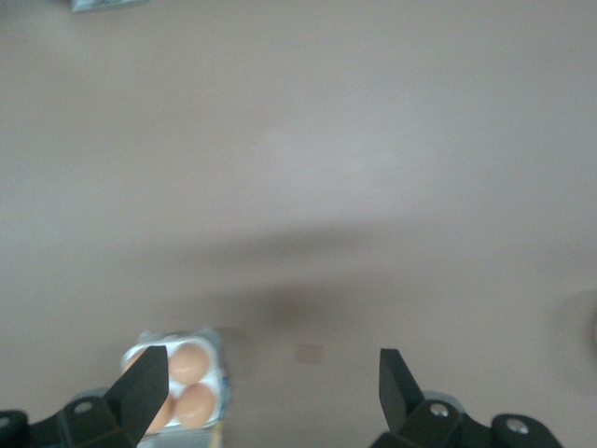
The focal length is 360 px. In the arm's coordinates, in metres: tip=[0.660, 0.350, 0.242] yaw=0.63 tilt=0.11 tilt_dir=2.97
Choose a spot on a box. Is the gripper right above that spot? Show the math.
Box: at (206, 347)
Where the gripper would land: (305, 269)
Gap right in the picture: about -0.110 m
Gap up in the picture: about -0.083 m
Picture right, in the arm's axes = (cos(yaw), sin(yaw)) = (cos(0.63), sin(0.63)) = (0.808, 0.589)
Picture up, in the arm's axes = (-sin(yaw), cos(yaw)) = (-0.589, 0.808)
Move = gap right * picture right + gap up * picture up = -0.110 * (0.808, 0.589) + (-0.083) * (-0.589, 0.808) = (-0.040, -0.132) m
New position = tip + move = (0.660, 0.350) + (-0.040, -0.132) = (0.620, 0.218) m
Distance to move = sqrt((-0.040)^2 + (-0.132)^2) = 0.138 m
Lined up (within 0.02 m)? 0.138 >= 0.02, so no
